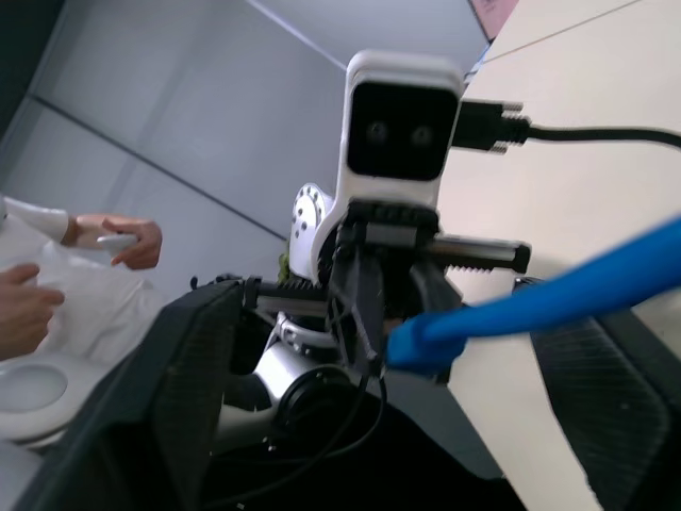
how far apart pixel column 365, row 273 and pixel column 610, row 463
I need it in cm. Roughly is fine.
9 centimetres
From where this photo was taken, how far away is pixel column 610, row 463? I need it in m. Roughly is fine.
0.07 metres
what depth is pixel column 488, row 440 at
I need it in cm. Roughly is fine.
28 centimetres
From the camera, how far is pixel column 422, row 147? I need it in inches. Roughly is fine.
6 inches
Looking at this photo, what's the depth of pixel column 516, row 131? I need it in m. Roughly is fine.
0.18 metres
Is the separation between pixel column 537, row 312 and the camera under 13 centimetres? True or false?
true
